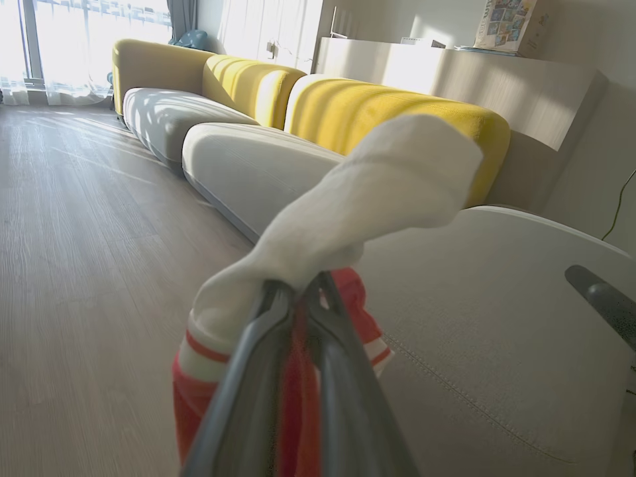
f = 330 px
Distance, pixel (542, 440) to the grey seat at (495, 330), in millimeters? Pixel (542, 440) and the grey seat at (495, 330) sit about 164 millimeters from each other.
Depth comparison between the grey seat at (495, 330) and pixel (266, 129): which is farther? Depth comparison of the grey seat at (495, 330) and pixel (266, 129): the farther is pixel (266, 129).
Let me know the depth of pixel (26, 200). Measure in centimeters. Seen from the camera, pixel (26, 200) lies at a depth of 125.6 centimeters.
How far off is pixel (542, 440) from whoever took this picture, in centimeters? The distance from the camera to pixel (542, 440) is 39.6 centimeters.
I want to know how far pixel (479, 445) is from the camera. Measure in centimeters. The z-distance from the camera to pixel (479, 445) is 41.6 centimeters.
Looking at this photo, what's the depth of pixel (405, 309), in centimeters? Pixel (405, 309) sits 54.8 centimeters from the camera.
